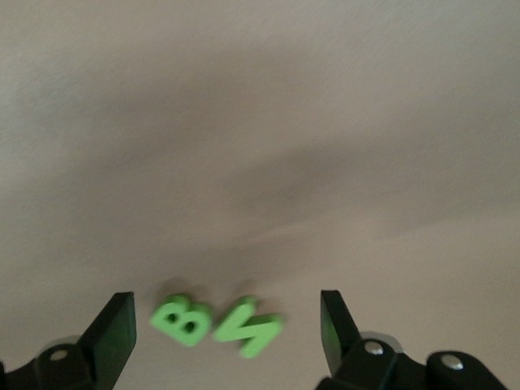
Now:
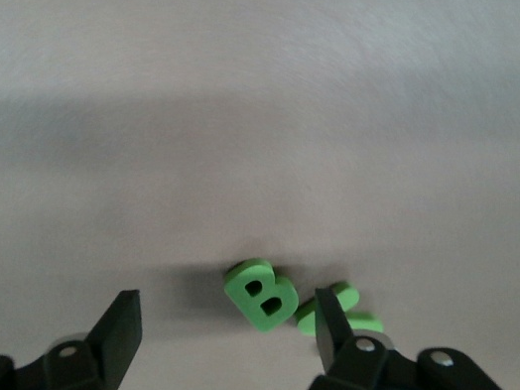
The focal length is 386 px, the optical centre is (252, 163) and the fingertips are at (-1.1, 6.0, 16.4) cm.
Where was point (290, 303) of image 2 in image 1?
[204, 324]
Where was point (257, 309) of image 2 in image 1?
[177, 332]
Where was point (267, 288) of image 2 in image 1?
[183, 316]
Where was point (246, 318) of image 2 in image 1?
[169, 339]
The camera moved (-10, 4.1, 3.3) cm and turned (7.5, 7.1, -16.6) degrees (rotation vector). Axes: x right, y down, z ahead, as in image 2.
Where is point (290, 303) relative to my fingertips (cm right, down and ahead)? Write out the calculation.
Match in image 1: (204, 324)
Lens distortion: small
Corrected for the turn = (204, 324) rotated by (-7.5, -7.1, 16.6) degrees = (94, 363)
Shift in x = 94 - 290 = -196 px
Pixels from centre = 94 - 252 = -158 px
Depth = (focal length * move right - pixels from centre * move ahead) / shift = (386 * (-10) - (-158) * 3.3) / (-196) = (-3860 - (-521.4)) / (-196) = -3338.6 / (-196) = 17.0 cm
Right of the camera = (x - centre x) * depth / focal length = (290 - 252) * 17.0 / 386 = 1.7 cm
Down from the camera = (y - centre y) * depth / focal length = (303 - 163) * 17.0 / 386 = 6.2 cm
From the fingertips = (right, down, depth) - fingertips = (1.7, 6.2, 17.0) - (-1.1, 6.0, 16.4) = (2.8, 0.2, 0.6) cm
If I closed now, would that point be between the fingertips? maybe
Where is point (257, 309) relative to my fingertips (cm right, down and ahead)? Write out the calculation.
Match in image 1: (177, 332)
Lens distortion: small
Corrected for the turn = (177, 332) rotated by (-7.5, -7.1, 16.6) degrees = (61, 364)
Shift in x = 61 - 257 = -196 px
Pixels from centre = 61 - 252 = -191 px
Depth = (focal length * move right - pixels from centre * move ahead) / shift = (386 * (-10) - (-191) * 3.3) / (-196) = (-3860 - (-630.3)) / (-196) = -3229.7 / (-196) = 16.5 cm
Right of the camera = (x - centre x) * depth / focal length = (257 - 252) * 16.5 / 386 = 0.2 cm
Down from the camera = (y - centre y) * depth / focal length = (309 - 163) * 16.5 / 386 = 6.2 cm
From the fingertips = (right, down, depth) - fingertips = (0.2, 6.2, 16.5) - (-1.1, 6.0, 16.4) = (1.3, 0.2, 0.1) cm
If I closed now, would that point be between the fingertips? yes
